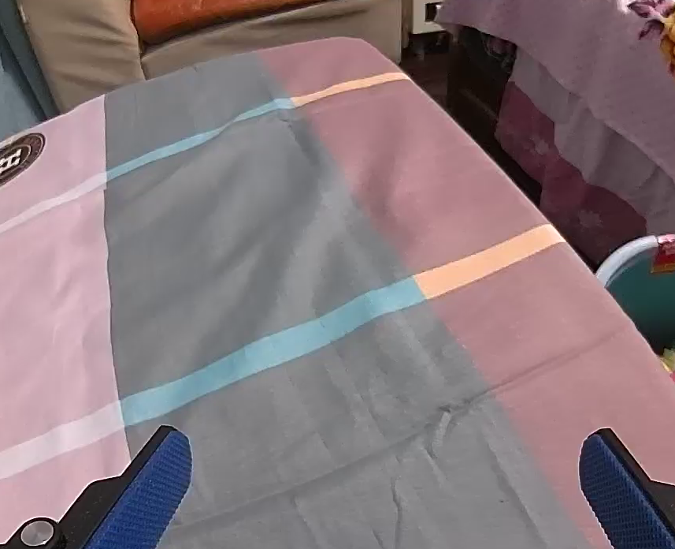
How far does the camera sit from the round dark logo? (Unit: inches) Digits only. 15.2
